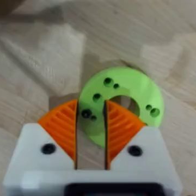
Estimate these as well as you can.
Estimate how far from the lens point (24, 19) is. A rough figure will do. 7 inches
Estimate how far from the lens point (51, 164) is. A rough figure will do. 5 inches
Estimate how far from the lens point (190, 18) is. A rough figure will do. 8 inches
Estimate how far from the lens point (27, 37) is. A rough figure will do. 8 inches
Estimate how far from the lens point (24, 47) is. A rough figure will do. 8 inches
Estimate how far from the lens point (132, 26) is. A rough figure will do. 8 inches
